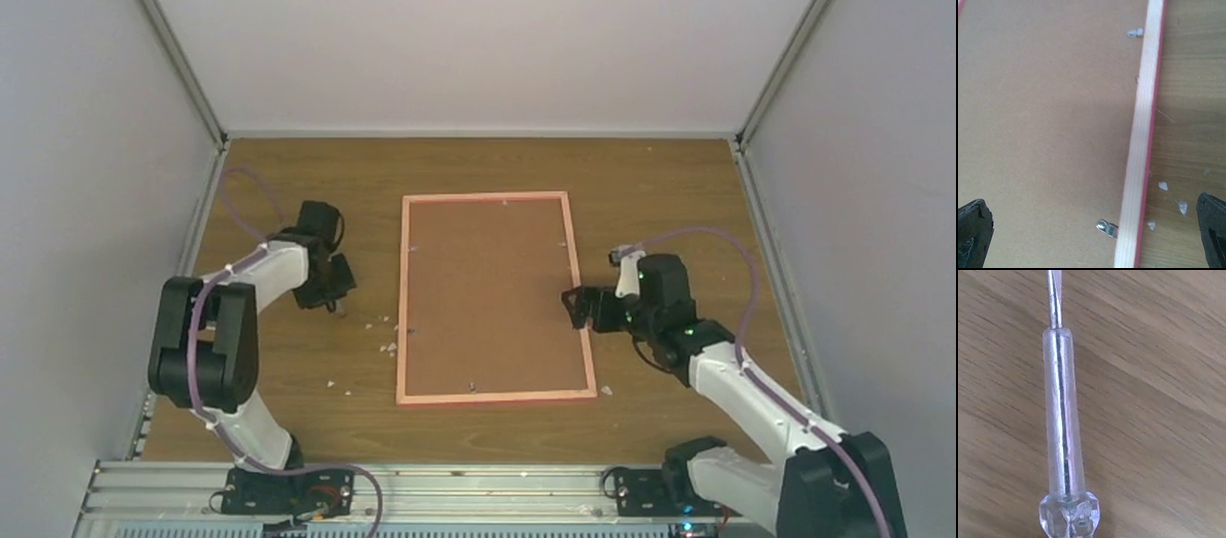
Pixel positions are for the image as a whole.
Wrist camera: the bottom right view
Could you estimate how far pixel column 1107, row 515 is from the camera in centimeters? 9.9
What distance is the flat-blade screwdriver located at column 1061, row 400 from the camera at in centimeters? 9.1
Along the viewing direction, how far away is pixel column 1162, row 410 in centimeters? 9.7
What depth would a depth sensor at the camera report for pixel column 1152, row 330 in centimeters? 9.5
